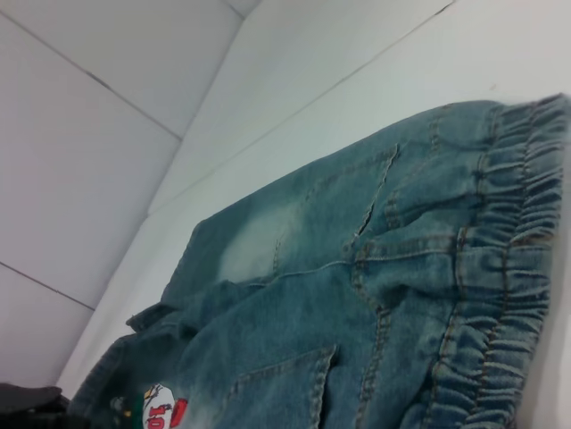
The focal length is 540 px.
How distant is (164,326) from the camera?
564mm

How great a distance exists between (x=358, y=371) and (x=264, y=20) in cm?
95.8

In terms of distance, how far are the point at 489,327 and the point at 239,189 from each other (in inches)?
17.97

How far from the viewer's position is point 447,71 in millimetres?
434

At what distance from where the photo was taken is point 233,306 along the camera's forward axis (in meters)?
0.467

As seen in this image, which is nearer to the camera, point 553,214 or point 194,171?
point 553,214

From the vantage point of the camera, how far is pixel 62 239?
3.141 feet

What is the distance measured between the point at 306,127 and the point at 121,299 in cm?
43.6

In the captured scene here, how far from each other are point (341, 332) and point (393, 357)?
58 millimetres

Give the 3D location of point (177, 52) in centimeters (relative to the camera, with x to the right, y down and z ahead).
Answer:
(-24.4, -35.4, 117.7)

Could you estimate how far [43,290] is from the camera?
924 mm

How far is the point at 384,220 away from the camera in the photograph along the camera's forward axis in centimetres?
36.8

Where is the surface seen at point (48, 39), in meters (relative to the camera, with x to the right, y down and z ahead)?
(-0.448, -0.326, 1.010)

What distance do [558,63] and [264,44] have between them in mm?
744

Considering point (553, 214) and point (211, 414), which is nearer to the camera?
point (553, 214)

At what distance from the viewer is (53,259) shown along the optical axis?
3.097ft

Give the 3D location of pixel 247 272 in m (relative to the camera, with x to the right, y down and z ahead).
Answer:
(-0.042, 0.055, 0.528)

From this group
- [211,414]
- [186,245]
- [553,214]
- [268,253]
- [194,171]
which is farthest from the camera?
[194,171]

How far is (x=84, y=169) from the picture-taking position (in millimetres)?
1004

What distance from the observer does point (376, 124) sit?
1.583 ft

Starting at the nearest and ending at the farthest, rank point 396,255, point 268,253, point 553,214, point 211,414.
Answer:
point 553,214 < point 396,255 < point 211,414 < point 268,253

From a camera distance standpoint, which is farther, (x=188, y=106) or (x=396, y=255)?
(x=188, y=106)

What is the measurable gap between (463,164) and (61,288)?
80.3 centimetres
